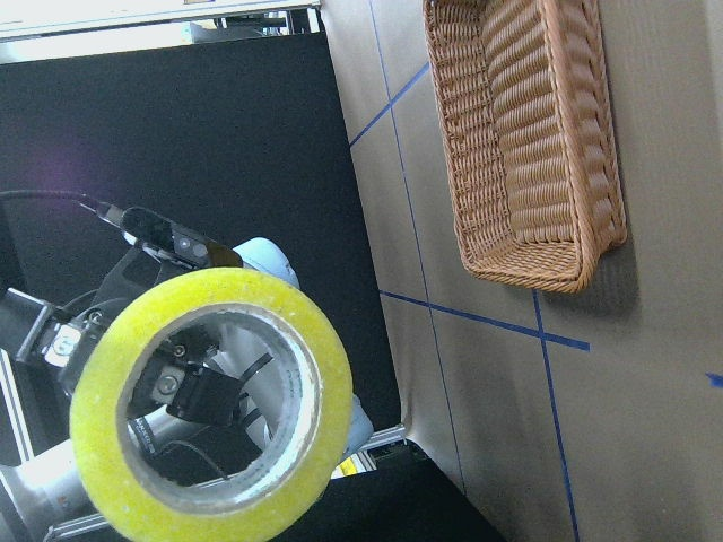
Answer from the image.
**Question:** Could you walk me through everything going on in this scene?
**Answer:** A roll of tape with a yellow outer edge is close to the camera, partly covering a robot arm with silver and black parts and light blue caps. To the right, an empty tan woven basket sits on a brownish-grey surface marked with blue lines. A large black panel fills much of the background on the left.

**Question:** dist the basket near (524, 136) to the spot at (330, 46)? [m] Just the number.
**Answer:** 0.96

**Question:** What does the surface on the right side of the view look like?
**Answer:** Brownish-grey with blue lines

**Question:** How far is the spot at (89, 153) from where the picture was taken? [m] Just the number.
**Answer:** 1.30

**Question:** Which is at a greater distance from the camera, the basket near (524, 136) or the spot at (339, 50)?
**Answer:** spot at (339, 50)

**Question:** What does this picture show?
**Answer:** It shows a yellow-edged roll of tape held up close to the camera in front of a robot arm, with a tan woven basket on a surface marked with blue lines.

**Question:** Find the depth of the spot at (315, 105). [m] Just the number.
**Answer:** 1.40

